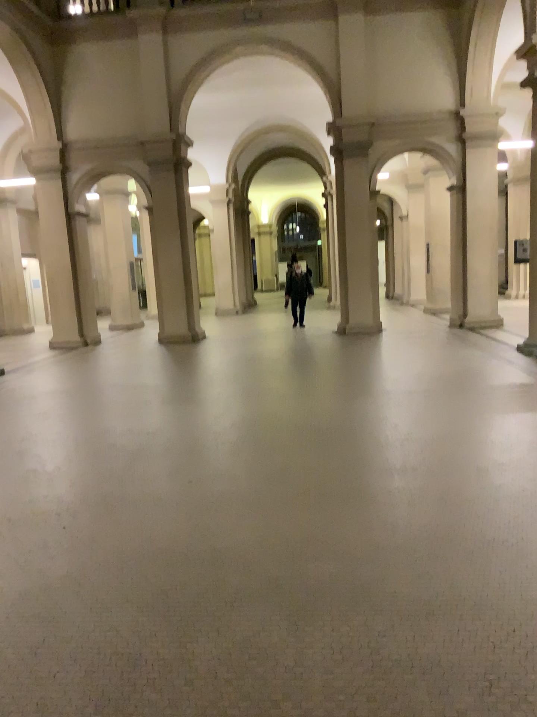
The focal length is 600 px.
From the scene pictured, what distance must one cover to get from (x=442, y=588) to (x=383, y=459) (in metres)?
1.89

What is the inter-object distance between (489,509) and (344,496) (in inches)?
37.4

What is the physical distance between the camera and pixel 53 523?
3945 mm

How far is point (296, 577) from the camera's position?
3.09 meters

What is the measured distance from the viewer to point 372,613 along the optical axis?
2.75 m

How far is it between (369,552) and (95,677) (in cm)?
157

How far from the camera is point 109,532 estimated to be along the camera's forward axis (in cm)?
376

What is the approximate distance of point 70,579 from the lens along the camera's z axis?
321 centimetres

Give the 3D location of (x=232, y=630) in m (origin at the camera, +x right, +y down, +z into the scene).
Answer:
(-0.16, 1.26, 2.68)

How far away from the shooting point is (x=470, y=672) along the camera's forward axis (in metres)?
2.31

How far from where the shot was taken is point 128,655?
8.30 feet

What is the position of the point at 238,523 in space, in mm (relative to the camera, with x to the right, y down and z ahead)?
(-187, 1096, 3771)

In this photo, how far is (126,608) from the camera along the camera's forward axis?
291cm

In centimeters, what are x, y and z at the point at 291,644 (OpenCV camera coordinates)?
(10, 125, 255)

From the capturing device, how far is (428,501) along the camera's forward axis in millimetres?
3943
